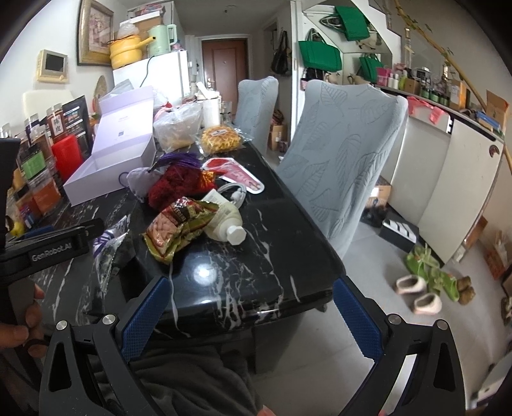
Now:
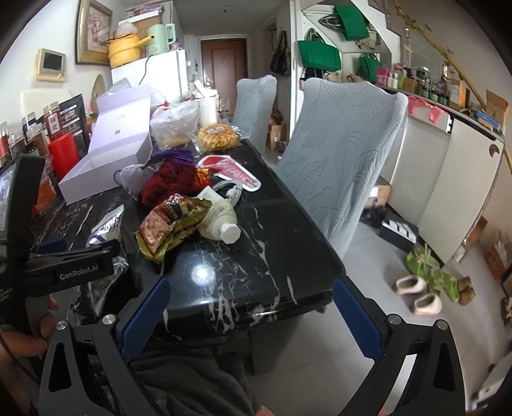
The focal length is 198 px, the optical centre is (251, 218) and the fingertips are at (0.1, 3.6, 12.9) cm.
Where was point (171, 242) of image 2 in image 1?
[179, 244]
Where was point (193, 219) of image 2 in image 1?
[200, 221]
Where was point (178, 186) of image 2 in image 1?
[184, 189]
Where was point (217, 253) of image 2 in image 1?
[223, 254]
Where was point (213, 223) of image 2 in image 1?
[219, 226]
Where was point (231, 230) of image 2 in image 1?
[238, 232]
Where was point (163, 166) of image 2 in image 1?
[169, 169]
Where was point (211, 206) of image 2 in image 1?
[217, 209]
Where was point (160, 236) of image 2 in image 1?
[168, 238]
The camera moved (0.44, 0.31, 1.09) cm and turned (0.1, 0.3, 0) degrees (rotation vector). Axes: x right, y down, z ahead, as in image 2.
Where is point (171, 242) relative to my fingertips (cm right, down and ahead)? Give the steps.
Same point in image 1: (179, 244)
Lens distortion: small
Corrected for the turn = (179, 244) rotated by (-0.1, -0.3, 0) degrees = (178, 244)
Disparity in x = 178 - 171 = 7 px, too small to triangulate
Depth by eye ≈ 20.5 cm
Right of the camera ≈ -8.9 cm
Down from the camera ≈ 2.7 cm
Offset = (right, down, depth) - fingertips = (-8.9, 2.7, 20.5) - (0.1, 3.6, 12.9) = (-9.0, -0.9, 7.6) cm
Between the fingers? no
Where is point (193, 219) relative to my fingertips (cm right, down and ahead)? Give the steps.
Same point in image 1: (200, 221)
Lens distortion: small
Corrected for the turn = (200, 221) rotated by (-0.1, -0.3, 0) degrees = (199, 221)
Disparity in x = 199 - 193 = 6 px, too small to triangulate
Depth by eye ≈ 21.1 cm
Right of the camera ≈ -6.4 cm
Down from the camera ≈ 0.1 cm
Offset = (right, down, depth) - fingertips = (-6.4, 0.1, 21.1) - (0.1, 3.6, 12.9) = (-6.5, -3.5, 8.2) cm
Between the fingers? no
